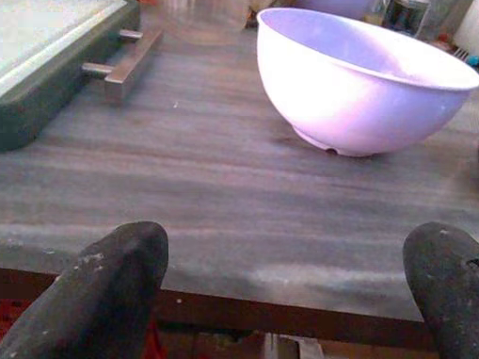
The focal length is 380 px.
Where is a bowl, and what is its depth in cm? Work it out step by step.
Pixel: (359, 89)
Endpoints: (257, 60), (451, 117)
Size in the image = sqrt((451 - 257)^2 + (117 - 60)^2) = 202 px
True size: about 11.1 cm
Distance from the camera = focal length * true size / size in the image = 380 * 11.1 / 202 = 20.9 cm
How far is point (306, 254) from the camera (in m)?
0.166
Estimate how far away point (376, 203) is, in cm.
20.9
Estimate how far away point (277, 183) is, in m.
0.204
